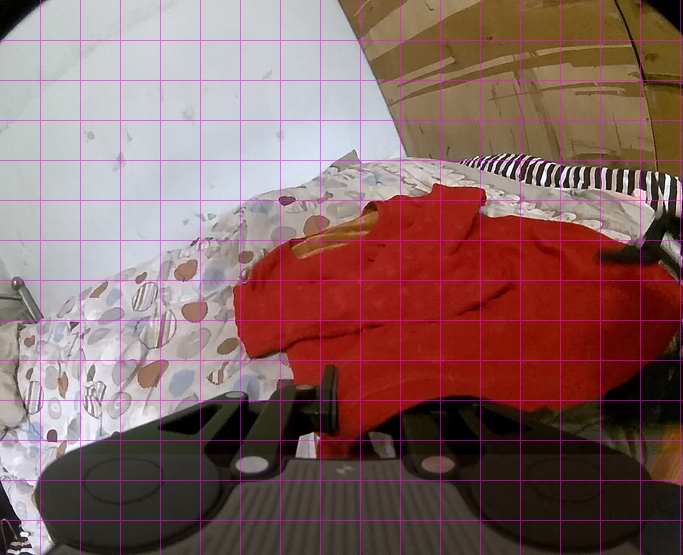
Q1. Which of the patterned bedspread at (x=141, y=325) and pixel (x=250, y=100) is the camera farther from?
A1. Pixel (x=250, y=100).

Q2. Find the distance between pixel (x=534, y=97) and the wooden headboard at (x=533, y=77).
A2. 2.9 inches.

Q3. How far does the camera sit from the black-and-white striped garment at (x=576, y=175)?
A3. 21.5 inches.

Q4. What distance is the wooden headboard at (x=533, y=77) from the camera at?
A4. 27.4 inches.

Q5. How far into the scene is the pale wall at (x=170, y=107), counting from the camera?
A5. 46.4 inches.

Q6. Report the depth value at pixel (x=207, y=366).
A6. 16.6 inches.

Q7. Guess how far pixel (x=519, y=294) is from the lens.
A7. 11.2 inches.

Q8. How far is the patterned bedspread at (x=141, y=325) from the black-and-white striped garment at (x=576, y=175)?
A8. 38.9 inches.

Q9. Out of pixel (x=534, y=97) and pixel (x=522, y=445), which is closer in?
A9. Pixel (x=522, y=445).

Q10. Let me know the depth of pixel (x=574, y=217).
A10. 14.2 inches.

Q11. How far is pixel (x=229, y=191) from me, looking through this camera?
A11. 56.4 inches.

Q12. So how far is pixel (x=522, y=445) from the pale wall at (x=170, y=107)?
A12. 68.0 inches.

